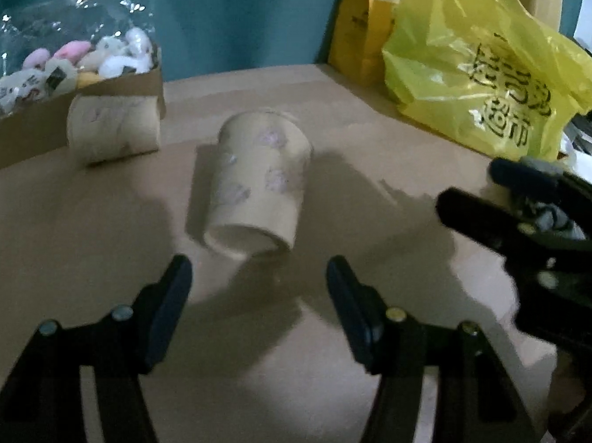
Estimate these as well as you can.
how wide would u say the tan paper cup near <264, 152> is I'd say 5.4 cm.
I need the length of the tan paper cup near <264, 152>. 9.6 cm.
i need the depth for the yellow bag near <473, 66> 22.9 cm, roughly.
Length of the straight line joining the yellow bag near <473, 66> and the cardboard box near <36, 130>? Looks like 52.6 cm.
